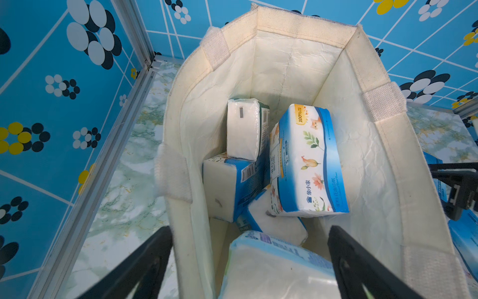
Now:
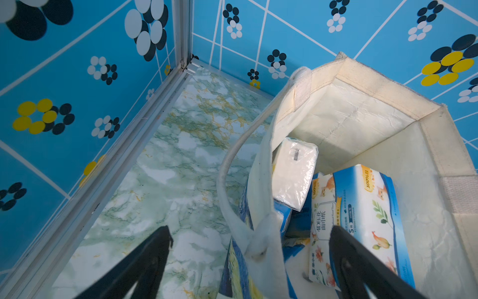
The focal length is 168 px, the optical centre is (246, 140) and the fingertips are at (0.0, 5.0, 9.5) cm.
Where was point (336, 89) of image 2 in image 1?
[265, 41]
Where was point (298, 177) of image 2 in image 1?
[247, 132]
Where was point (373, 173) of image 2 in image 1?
[307, 109]
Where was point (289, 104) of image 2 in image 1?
[204, 65]
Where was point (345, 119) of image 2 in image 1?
[287, 68]
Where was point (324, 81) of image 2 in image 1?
[243, 36]
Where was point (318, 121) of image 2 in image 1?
[266, 78]
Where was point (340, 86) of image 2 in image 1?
[267, 37]
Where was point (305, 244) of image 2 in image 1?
[267, 188]
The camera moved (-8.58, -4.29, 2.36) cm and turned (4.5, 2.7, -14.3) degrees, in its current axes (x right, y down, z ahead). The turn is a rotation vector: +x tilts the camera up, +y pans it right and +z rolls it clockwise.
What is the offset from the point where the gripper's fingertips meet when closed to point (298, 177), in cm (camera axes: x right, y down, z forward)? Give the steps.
In image 1: (247, 132)
Lens distortion: small
Without the rotation = (247, 132) rotated by (-4.5, -2.7, 14.3) degrees = (239, 145)
Parallax in x = 239 − 298 = -59 px
Pixels from centre = 239 − 246 = -7 px
Depth = (focal length × move right − pixels from centre × move ahead) / parallax = (168 × (-8.58) − (-7) × 2.36) / (-59) = (-1441.44 − (-16.52)) / (-59) = -1424.92 / (-59) = 24.2 cm
Right of the camera ≈ 7.4 cm
Down from the camera ≈ 4.9 cm
Offset = (right, down, depth) − fingertips = (7.4, 4.9, 24.2) − (0.0, 5.0, 9.5) = (7.4, -0.1, 14.7) cm
Is that point where the fingertips would close? no
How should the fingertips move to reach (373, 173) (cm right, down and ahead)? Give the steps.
In image 1: (307, 109)
Lens distortion: small
Without the rotation = (307, 109) rotated by (-4.5, -2.7, 14.3) degrees = (302, 137)
Parallax in x = 302 − 373 = -71 px
Pixels from centre = 302 − 246 = 56 px
Depth = (focal length × move right − pixels from centre × move ahead) / parallax = (168 × (-8.58) − 56 × 2.36) / (-71) = (-1441.44 − 132.16) / (-71) = -1573.6 / (-71) = 22.2 cm
Right of the camera ≈ 16.8 cm
Down from the camera ≈ 4.1 cm
Offset = (right, down, depth) − fingertips = (16.8, 4.1, 22.2) − (0.0, 5.0, 9.5) = (16.8, -0.9, 12.7) cm
Is that point where the fingertips would close? no
